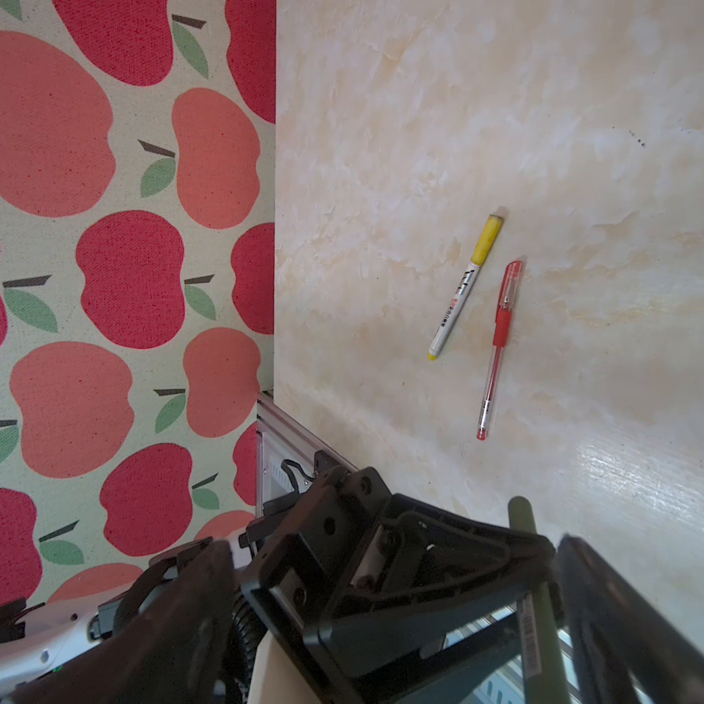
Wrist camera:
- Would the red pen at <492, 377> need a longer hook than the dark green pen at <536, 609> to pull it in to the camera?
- yes
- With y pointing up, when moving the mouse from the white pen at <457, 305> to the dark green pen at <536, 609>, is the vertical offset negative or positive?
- negative
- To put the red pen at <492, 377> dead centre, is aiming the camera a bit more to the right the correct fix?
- yes
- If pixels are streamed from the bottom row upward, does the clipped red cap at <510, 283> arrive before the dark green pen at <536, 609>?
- no
